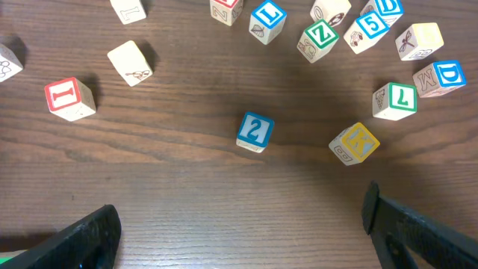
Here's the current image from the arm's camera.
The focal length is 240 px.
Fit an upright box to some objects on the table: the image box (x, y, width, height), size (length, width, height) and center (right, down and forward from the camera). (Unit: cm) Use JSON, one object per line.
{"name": "wooden alphabet block", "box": [45, 78, 51, 44], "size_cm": [3.6, 3.4, 3.2], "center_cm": [-17.0, -3.4, 24.8]}
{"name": "wooden alphabet block", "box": [329, 123, 51, 43], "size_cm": [3.4, 3.4, 3.1], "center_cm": [11.5, 1.2, 25.3]}
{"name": "wooden alphabet block", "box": [108, 40, 45, 47], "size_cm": [3.4, 3.0, 3.1], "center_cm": [-11.5, -7.3, 26.1]}
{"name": "wooden alphabet block", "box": [372, 83, 46, 38], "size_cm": [3.5, 3.4, 3.1], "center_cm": [16.8, -3.3, 26.7]}
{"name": "wooden alphabet block", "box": [297, 19, 42, 45], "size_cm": [3.5, 3.5, 3.1], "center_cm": [9.0, -10.3, 28.0]}
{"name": "wooden alphabet block", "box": [344, 11, 46, 43], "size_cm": [3.4, 3.4, 3.1], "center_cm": [14.8, -11.6, 28.7]}

